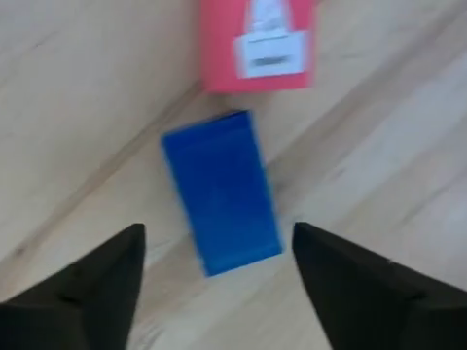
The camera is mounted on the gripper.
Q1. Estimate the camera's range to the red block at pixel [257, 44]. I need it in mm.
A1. 95mm or so.

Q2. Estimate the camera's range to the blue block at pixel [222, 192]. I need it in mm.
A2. 123mm or so.

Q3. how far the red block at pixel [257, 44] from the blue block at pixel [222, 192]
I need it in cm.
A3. Straight line: 5.4cm.

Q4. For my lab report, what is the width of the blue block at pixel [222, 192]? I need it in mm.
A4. The blue block at pixel [222, 192]: about 33mm.

